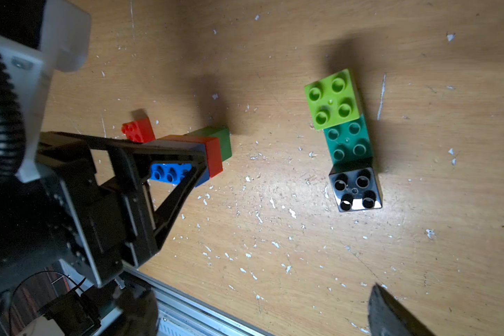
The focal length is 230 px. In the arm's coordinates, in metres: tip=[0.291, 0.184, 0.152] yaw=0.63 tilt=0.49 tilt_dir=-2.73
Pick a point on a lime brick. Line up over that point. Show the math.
Lime brick: pixel (333, 97)
Going straight down, the gripper lands at: (331, 174)
Error right in the image ≈ 0.002 m
Error up in the image ≈ 0.067 m
Image right, in the arm's axes = (cos(yaw), sin(yaw)) = (cos(0.63), sin(0.63)) = (0.808, 0.589)
Image up, in the arm's axes = (-sin(yaw), cos(yaw)) = (-0.589, 0.808)
Move = error right * image right + error up * image up = 0.002 * (0.808, 0.589) + 0.067 * (-0.589, 0.808) = (-0.038, 0.055) m
Target = tip + move = (0.291, 0.184) + (-0.038, 0.055) = (0.253, 0.239) m
Distance to move = sqrt((-0.038)^2 + 0.055^2) = 0.067 m
Already lined up (within 0.02 m)? 0.067 >= 0.02, so no
